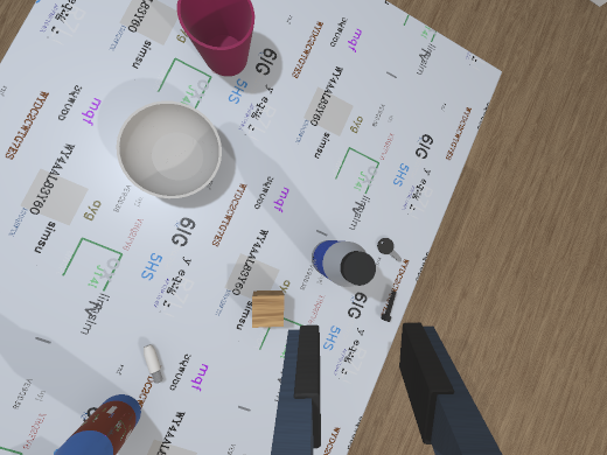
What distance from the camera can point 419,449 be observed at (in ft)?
3.447

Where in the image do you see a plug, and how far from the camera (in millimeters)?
(153, 363), 386 millimeters

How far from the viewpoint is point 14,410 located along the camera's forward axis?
0.380 m

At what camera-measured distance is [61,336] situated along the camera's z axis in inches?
15.24

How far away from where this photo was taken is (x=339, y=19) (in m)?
0.433

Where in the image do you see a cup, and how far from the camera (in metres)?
(217, 22), 0.392 metres

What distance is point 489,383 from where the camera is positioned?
3.560ft

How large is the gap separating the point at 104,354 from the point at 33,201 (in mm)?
190

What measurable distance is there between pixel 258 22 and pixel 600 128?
1.422 meters

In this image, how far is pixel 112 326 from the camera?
0.393 m

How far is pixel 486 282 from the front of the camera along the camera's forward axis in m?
1.093

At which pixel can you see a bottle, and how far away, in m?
(350, 265), 0.281 m

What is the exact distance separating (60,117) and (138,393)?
0.331m

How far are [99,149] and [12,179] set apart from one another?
3.70 inches

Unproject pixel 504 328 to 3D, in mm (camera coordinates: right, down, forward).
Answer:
(724, 361, 1097)

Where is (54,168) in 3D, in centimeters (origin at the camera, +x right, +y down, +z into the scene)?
(-27.9, -6.6, 39.1)

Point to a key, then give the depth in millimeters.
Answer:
[388,249], 429 millimeters

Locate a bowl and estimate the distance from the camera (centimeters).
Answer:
(168, 149), 40.1 centimeters

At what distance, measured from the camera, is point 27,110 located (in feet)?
1.278

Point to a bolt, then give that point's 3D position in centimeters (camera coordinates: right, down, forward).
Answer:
(389, 307), at (11.7, 10.7, 42.2)
